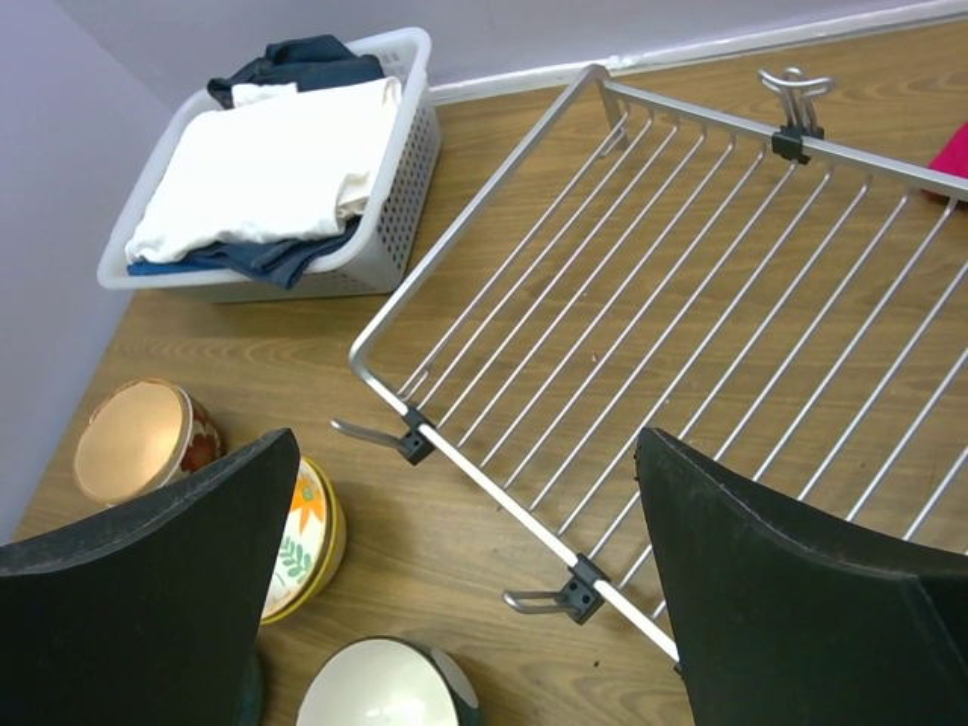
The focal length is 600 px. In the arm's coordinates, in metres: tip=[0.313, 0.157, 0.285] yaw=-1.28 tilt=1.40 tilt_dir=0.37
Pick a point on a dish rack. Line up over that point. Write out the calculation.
Dish rack: at (731, 294)
Spot straight below the gripper: (655, 594)
Error right in the image ≈ 0.084 m
Error up in the image ≈ 0.196 m
Image right, in the arm's axes = (cos(yaw), sin(yaw)) = (cos(-1.28), sin(-1.28)) = (0.287, -0.958)
Image up, in the arm's axes = (-sin(yaw), cos(yaw)) = (0.958, 0.287)
Move = error right × image right + error up × image up = 0.084 × (0.287, -0.958) + 0.196 × (0.958, 0.287) = (0.212, -0.024) m
Target = tip + move = (0.313, 0.157) + (0.212, -0.024) = (0.525, 0.133) m
Length of the move = √(0.212² + (-0.024)²) = 0.213 m
Lined up already (within 0.02 m)? 0.213 ≥ 0.02, so no
